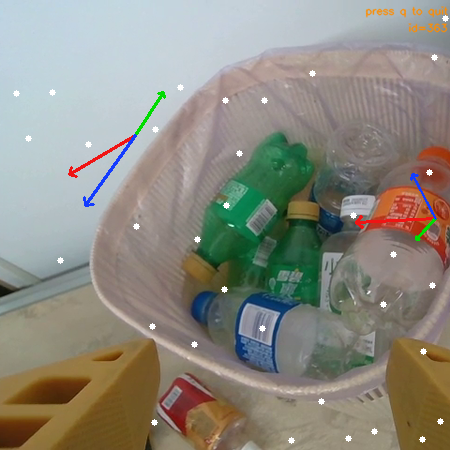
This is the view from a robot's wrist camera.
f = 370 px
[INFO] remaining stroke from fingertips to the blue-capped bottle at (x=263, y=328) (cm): 13.8
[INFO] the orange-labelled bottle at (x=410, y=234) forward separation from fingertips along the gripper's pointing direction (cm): 12.6
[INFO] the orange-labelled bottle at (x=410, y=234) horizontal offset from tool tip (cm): right by 8.1
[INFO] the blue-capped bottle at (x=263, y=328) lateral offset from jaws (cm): left by 0.7
